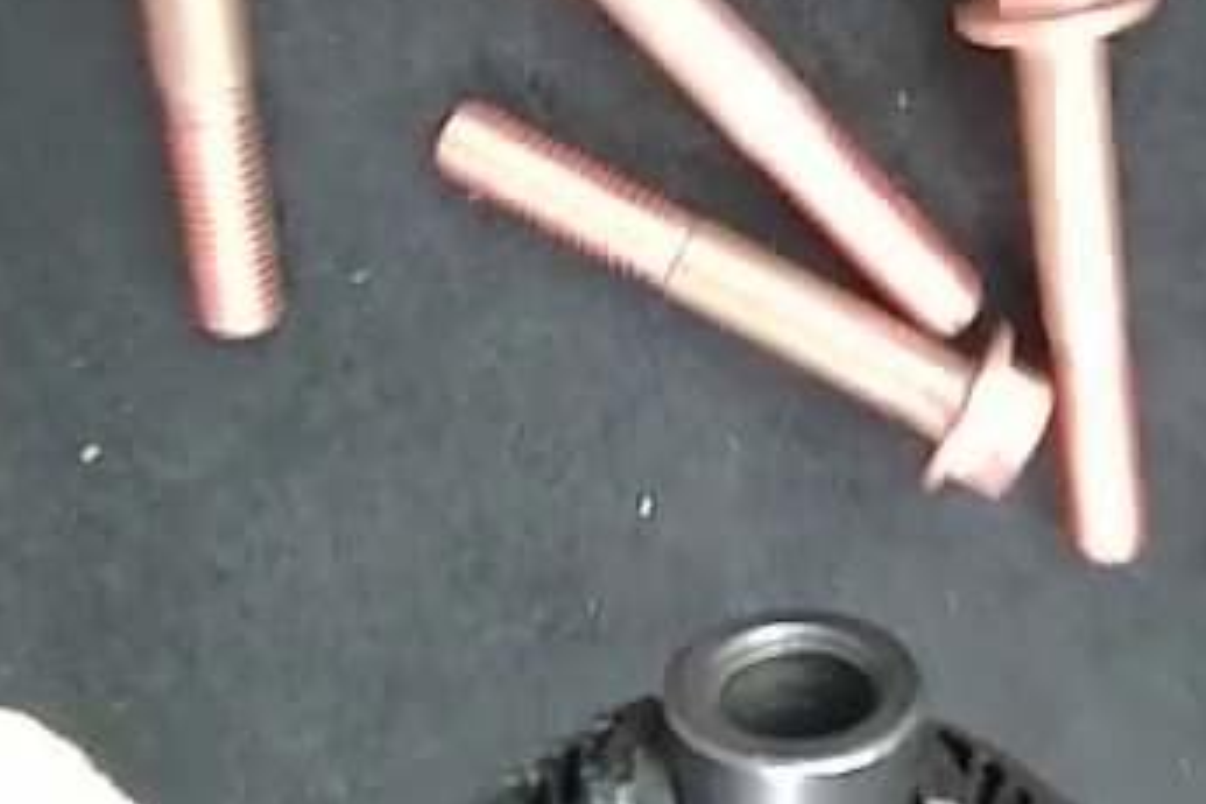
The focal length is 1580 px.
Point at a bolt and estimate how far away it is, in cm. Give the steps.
Pixel: (984, 414)
Endpoints: (509, 115), (1033, 450)
Size in pixels = √((1033 - 509)² + (450 - 115)²) = 622 px
Actual size ≈ 7.5 cm
Depth = focal length × actual size / size in pixels = 1580 × 7.5 / 622 = 19.1 cm
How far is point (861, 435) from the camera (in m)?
0.205
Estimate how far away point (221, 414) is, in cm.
20.6
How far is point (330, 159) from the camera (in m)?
0.190
